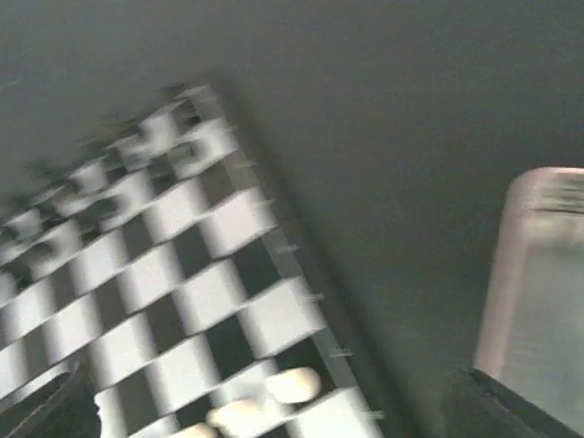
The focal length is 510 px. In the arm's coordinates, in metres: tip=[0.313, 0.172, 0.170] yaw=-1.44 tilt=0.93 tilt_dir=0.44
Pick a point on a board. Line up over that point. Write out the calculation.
Board: pixel (193, 295)
Spot straight below the gripper: (399, 425)
Gap right in the picture ≈ -0.109 m
Gap up in the picture ≈ 0.072 m
Picture right, in the arm's axes = (cos(yaw), sin(yaw)) = (cos(-1.44), sin(-1.44)) = (0.130, -0.991)
Picture up, in the arm's axes = (-sin(yaw), cos(yaw)) = (0.991, 0.130)
Move = gap right × picture right + gap up × picture up = -0.109 × (0.130, -0.991) + 0.072 × (0.991, 0.130) = (0.057, 0.117) m
Goal = tip + move = (0.313, 0.172) + (0.057, 0.117) = (0.370, 0.289) m
Length of the move = √(0.057² + 0.117²) = 0.130 m
Lined up before moving (within 0.02 m)? 0.130 ≥ 0.02, so no
